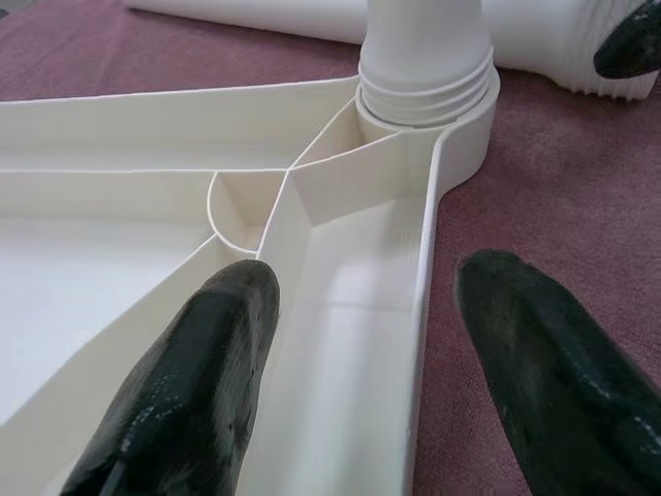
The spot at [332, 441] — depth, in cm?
12.6 cm
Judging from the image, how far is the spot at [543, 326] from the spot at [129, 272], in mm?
177 mm
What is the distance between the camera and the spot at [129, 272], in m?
0.190 m
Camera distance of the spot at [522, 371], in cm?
7.1 cm
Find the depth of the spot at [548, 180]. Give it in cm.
16.4 cm
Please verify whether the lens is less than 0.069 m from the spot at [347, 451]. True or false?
false
